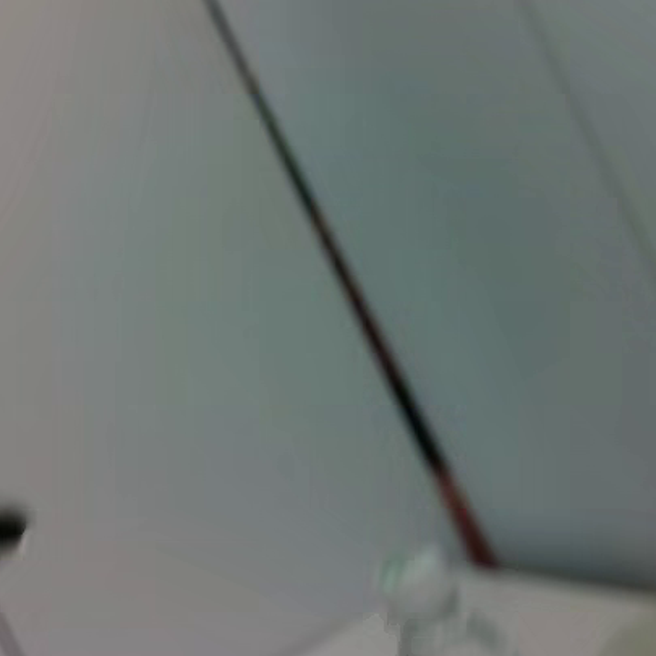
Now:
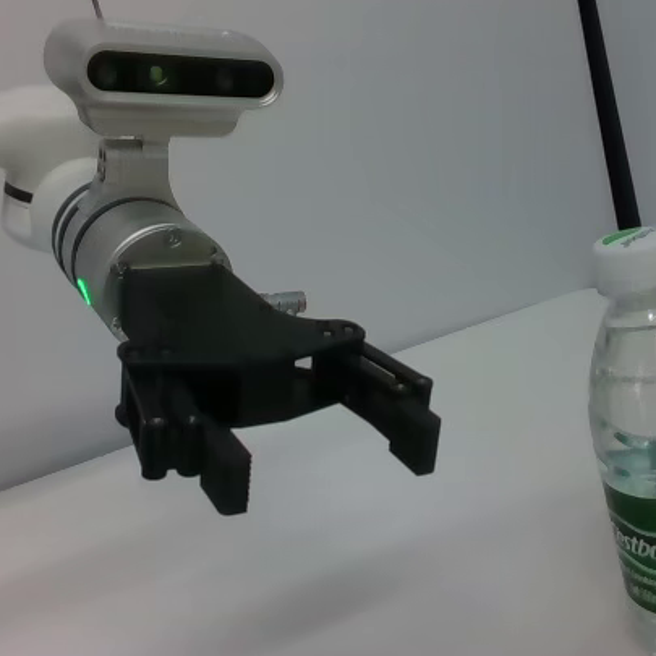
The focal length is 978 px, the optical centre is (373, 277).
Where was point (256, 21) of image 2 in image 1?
[47, 428]
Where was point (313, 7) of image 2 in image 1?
[103, 402]
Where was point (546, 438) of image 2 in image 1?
out of view
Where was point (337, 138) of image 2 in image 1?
[146, 521]
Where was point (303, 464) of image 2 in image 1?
out of view
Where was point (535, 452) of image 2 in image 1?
out of view
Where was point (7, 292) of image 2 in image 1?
out of view
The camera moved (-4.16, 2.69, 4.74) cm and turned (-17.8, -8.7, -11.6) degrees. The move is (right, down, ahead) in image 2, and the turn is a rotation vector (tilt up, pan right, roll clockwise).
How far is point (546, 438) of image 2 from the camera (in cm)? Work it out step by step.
Match in image 1: out of view, so can't triangulate
Estimated depth ~ 63.7 cm
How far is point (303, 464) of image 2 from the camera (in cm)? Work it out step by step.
Match in image 1: out of view, so can't triangulate
Estimated depth ~ 68.9 cm
